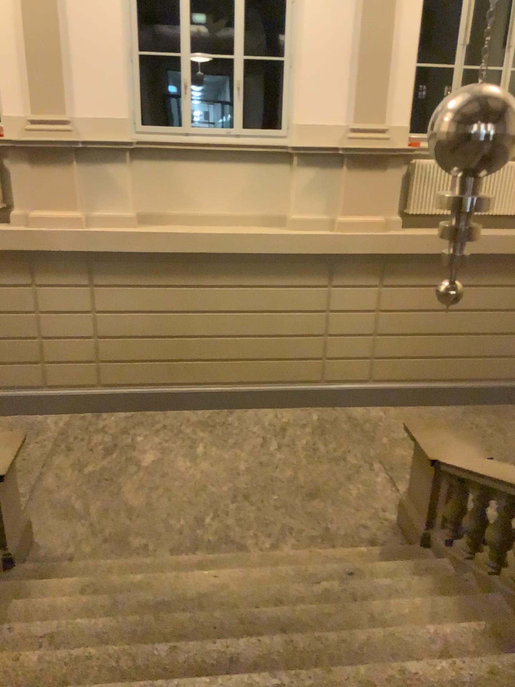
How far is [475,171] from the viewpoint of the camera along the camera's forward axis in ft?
12.5

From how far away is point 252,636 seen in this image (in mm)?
2959

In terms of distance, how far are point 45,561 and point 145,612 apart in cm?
124

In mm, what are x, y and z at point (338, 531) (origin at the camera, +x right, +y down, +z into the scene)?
(685, 1640, 4762)

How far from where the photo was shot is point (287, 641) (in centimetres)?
288

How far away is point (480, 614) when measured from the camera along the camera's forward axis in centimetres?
319

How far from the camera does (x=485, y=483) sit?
3.71 metres

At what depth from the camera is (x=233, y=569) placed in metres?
3.94

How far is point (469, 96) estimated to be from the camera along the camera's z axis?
11.7 feet

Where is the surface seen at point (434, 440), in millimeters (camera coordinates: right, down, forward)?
(1370, 801, 4363)

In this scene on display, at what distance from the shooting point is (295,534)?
15.4ft

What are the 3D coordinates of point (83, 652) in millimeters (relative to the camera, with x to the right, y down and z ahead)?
(-864, 1575, 2828)

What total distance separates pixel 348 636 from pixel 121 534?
2.40 meters

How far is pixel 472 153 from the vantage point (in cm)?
364
